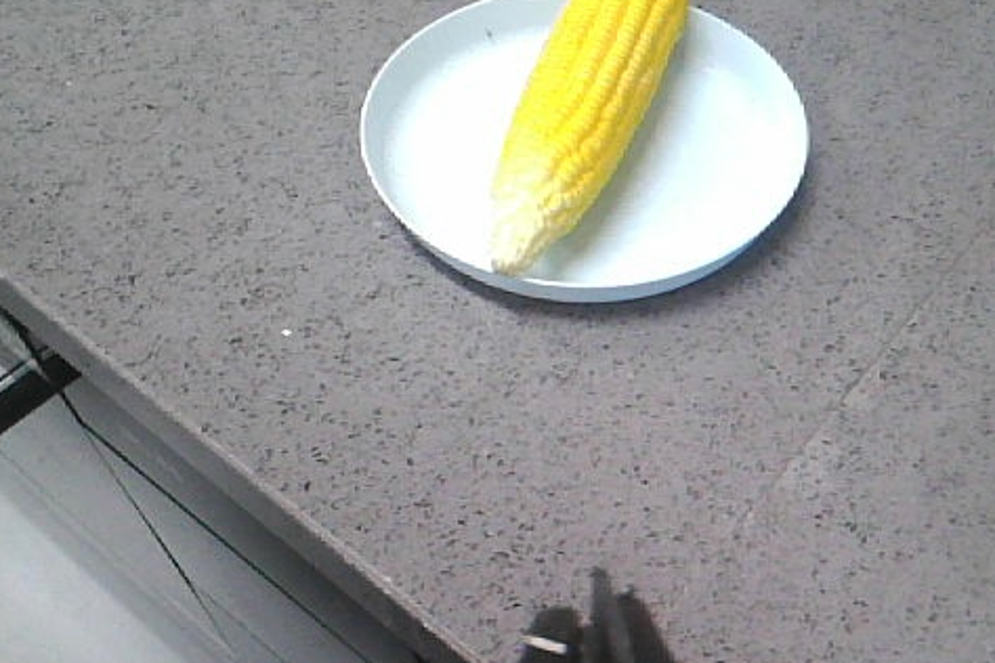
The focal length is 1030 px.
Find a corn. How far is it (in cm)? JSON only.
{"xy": [599, 68], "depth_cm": 40.4}
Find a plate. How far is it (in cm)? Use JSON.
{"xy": [712, 168], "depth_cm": 43.7}
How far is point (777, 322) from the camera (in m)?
0.395
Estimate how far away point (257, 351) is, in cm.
38.1
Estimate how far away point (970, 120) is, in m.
0.464
